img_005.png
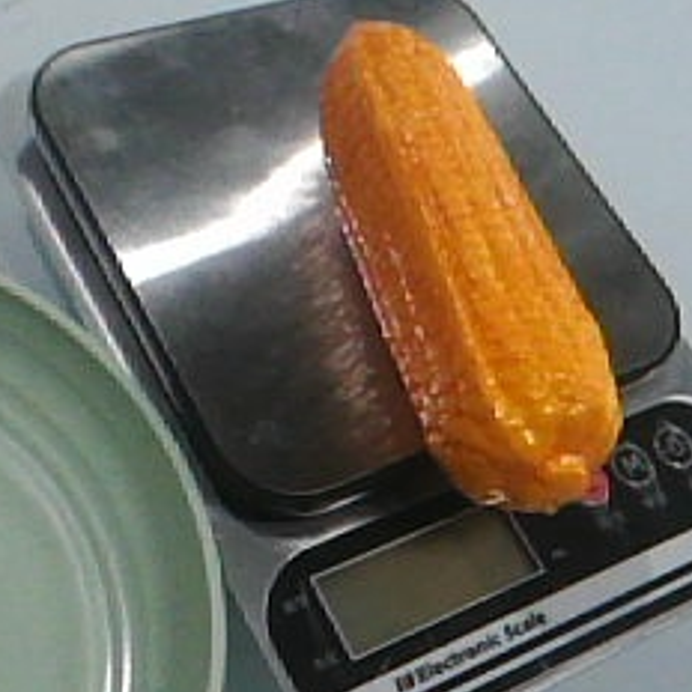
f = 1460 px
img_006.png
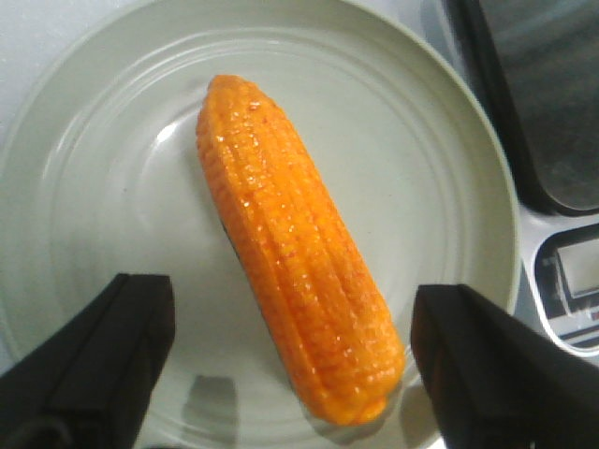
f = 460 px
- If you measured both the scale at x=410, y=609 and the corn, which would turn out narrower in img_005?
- The corn.
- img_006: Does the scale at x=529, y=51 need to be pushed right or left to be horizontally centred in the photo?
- Left.
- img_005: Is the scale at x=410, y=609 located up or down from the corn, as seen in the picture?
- Down.
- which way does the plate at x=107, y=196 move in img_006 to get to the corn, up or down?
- Down.
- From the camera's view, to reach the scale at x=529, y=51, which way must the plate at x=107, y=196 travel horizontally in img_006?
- Right.
